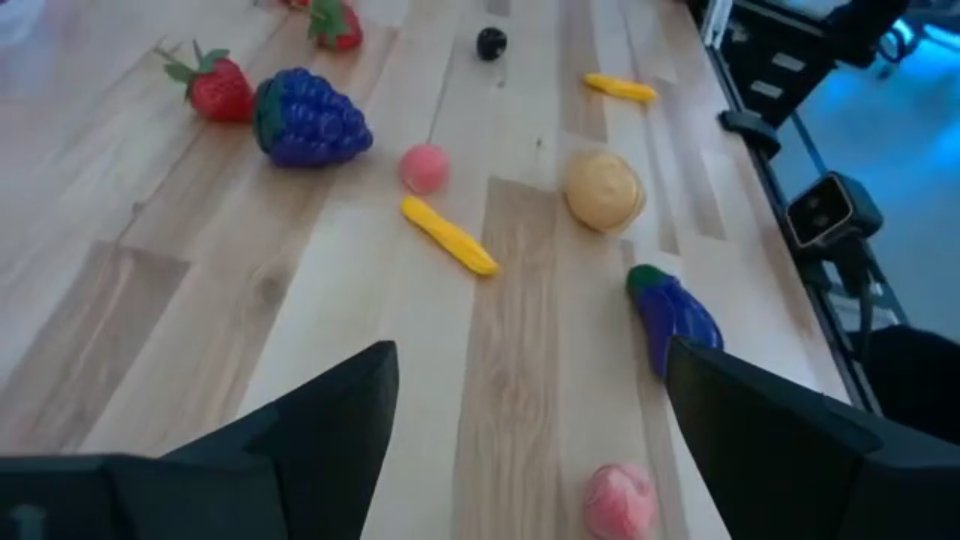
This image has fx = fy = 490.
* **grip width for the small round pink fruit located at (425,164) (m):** 0.028
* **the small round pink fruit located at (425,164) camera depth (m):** 0.276
